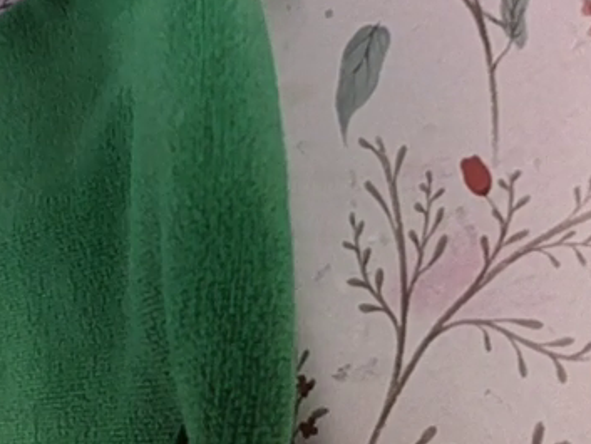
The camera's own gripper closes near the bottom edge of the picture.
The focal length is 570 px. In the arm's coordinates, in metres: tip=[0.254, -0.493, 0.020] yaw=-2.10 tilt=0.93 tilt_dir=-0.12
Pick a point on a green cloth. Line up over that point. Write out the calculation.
Green cloth: pixel (34, 263)
Going straight down, the gripper lands at: (270, 428)
Offset right in the image ≈ -0.063 m
Offset up in the image ≈ 0.038 m
Image right, in the arm's axes = (cos(yaw), sin(yaw)) = (cos(-2.10), sin(-2.10)) = (-0.505, -0.863)
Image up, in the arm's axes = (-sin(yaw), cos(yaw)) = (0.863, -0.505)
Move = offset right × image right + offset up × image up = -0.063 × (-0.505, -0.863) + 0.038 × (0.863, -0.505) = (0.065, 0.035) m
New position = tip + move = (0.254, -0.493) + (0.065, 0.035) = (0.319, -0.458) m
Distance to move = √(0.065² + 0.035²) = 0.074 m
Already lined up (within 0.02 m)? 0.074 ≥ 0.02, so no
